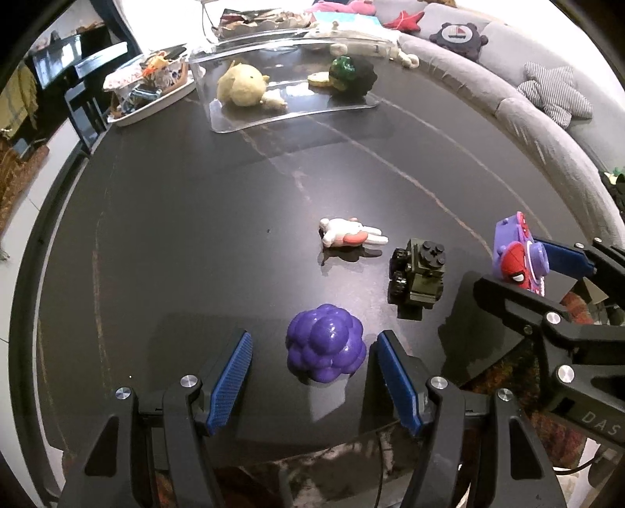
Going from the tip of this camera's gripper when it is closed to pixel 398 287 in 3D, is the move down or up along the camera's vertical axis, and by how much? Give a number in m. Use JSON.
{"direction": "up", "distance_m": 0.026}

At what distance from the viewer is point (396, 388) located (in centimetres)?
8.5

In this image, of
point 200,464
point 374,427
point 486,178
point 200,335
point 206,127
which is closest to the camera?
point 200,464

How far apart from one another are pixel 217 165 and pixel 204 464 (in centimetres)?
22.1

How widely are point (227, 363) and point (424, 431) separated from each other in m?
0.078

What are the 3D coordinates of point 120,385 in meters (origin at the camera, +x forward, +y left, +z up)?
(0.108, 0.128, -0.075)

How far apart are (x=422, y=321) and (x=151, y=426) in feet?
0.482

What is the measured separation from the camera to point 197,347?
12.4cm

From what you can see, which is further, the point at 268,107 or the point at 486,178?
the point at 268,107

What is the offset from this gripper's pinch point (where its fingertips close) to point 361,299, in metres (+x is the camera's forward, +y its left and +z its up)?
(0.008, -0.029, 0.018)

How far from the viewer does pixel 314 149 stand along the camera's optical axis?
204 mm

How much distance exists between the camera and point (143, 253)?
6.04 inches

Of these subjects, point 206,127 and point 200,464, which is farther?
point 206,127

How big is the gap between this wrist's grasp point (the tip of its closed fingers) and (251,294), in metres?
0.043

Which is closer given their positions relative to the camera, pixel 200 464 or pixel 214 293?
pixel 200 464

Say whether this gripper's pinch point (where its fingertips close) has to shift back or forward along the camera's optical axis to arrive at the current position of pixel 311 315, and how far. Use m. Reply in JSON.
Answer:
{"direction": "back", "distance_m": 0.019}

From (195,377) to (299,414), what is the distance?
0.205 feet

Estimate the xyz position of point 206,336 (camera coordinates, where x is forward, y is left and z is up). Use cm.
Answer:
(12.8, 6.2, -3.8)

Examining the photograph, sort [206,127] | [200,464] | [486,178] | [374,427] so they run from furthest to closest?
1. [206,127]
2. [486,178]
3. [374,427]
4. [200,464]

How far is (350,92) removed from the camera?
250 mm

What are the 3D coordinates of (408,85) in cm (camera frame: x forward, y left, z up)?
(32.3, -17.7, 34.6)

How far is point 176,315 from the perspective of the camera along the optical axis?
0.132m

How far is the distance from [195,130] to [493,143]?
0.414m

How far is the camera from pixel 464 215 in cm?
17.2

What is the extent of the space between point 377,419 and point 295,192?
16.3 centimetres

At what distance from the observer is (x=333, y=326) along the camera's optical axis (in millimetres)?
102

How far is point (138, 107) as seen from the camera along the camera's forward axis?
25.6 centimetres
